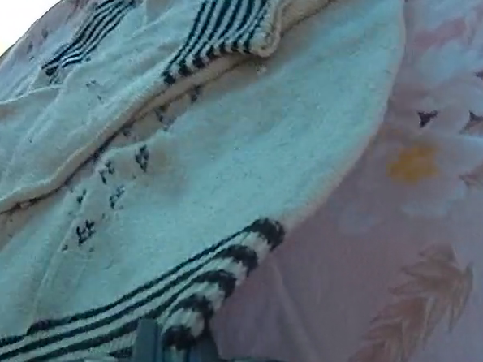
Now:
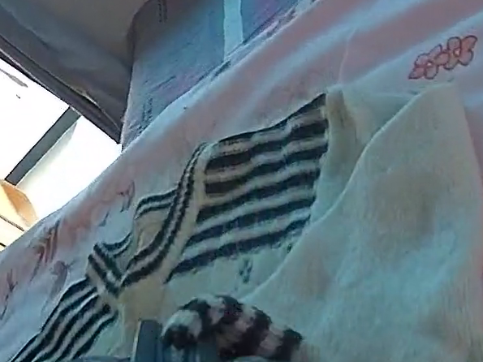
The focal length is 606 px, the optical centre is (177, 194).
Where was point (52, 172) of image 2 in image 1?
hidden
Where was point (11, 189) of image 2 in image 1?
hidden
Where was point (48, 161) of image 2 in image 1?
hidden
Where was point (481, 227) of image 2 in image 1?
out of view
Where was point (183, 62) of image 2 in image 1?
out of view
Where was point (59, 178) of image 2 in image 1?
hidden
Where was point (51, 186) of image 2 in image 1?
hidden
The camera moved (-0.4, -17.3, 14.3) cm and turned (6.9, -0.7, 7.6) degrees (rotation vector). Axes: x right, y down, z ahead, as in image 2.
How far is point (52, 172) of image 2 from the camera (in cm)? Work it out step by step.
In image 1: hidden, so can't triangulate
Estimated depth ≈ 292.5 cm
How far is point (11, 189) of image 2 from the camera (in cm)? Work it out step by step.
In image 1: hidden, so can't triangulate
Estimated depth ≈ 272.6 cm
